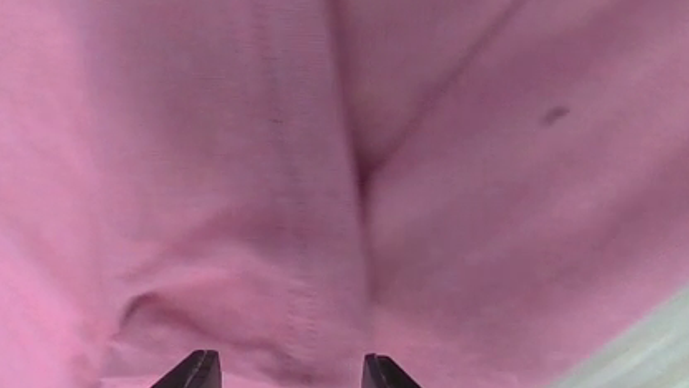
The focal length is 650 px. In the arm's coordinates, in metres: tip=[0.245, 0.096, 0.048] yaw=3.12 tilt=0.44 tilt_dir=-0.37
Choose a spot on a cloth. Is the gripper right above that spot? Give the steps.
Cloth: pixel (93, 138)
Going straight down, the gripper lands at: (339, 285)
Offset right in the image: about -0.073 m
Offset up in the image: about 0.025 m
Image right, in the arm's axes = (cos(yaw), sin(yaw)) = (cos(3.12), sin(3.12)) = (-1.000, 0.022)
Image up, in the arm's axes = (-sin(yaw), cos(yaw)) = (-0.022, -1.000)
Move = offset right * image right + offset up * image up = -0.073 * (-1.000, 0.022) + 0.025 * (-0.022, -1.000) = (0.072, -0.027) m
Goal = tip + move = (0.245, 0.096) + (0.072, -0.027) = (0.317, 0.069) m
Distance to move = sqrt(0.072^2 + (-0.027)^2) = 0.077 m
Lined up (within 0.02 m)? 0.077 >= 0.02, so no
